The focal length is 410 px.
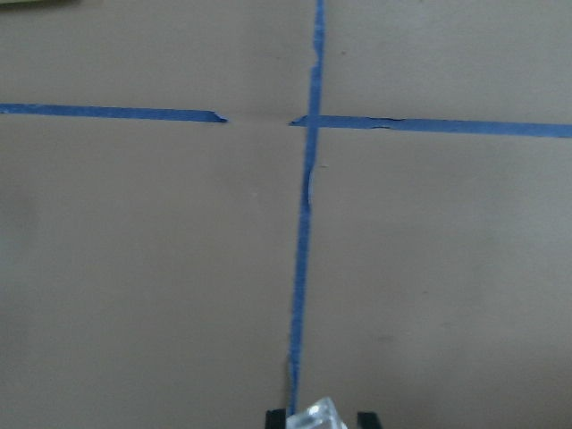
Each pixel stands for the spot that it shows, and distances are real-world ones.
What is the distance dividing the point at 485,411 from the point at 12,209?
0.44 meters

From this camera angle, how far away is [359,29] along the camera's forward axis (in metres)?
0.34

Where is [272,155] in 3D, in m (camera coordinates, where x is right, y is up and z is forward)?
(-0.013, 0.049, 0.347)

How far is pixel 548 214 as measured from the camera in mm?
310

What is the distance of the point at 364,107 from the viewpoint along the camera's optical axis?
336mm

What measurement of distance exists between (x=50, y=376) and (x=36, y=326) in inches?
1.85

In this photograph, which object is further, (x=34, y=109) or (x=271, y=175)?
(x=34, y=109)

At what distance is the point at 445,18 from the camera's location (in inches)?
12.92

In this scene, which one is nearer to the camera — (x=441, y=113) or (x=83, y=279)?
(x=441, y=113)

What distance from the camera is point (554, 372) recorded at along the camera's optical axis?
30.5 centimetres

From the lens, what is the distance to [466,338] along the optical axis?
0.32 m

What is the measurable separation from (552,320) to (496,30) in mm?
226

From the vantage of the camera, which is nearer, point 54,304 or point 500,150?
point 500,150

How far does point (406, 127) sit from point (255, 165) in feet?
0.42

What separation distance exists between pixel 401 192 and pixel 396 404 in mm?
166

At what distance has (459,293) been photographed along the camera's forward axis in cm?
31.8

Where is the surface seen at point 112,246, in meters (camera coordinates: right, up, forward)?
(-0.156, -0.029, 0.367)

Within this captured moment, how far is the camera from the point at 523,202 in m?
0.31

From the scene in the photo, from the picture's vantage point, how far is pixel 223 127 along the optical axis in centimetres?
35.5

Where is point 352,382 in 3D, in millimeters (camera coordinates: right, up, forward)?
(52, -135, 328)

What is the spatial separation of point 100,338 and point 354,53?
0.33 m
